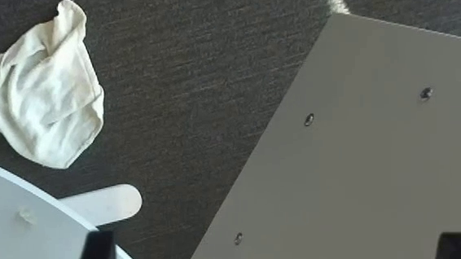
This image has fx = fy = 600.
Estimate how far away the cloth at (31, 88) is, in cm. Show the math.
Actual size: about 27.3 cm
Edge pixels: (7, 49), (75, 160)
Size in pixels = sqrt((75 - 7)^2 + (160 - 49)^2) = 130 px
Depth = focal length * actual size / size in pixels = 600 * 27.3 / 130 = 126.0 cm
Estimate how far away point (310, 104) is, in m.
0.426
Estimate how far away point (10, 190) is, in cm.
52.4
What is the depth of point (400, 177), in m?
0.310
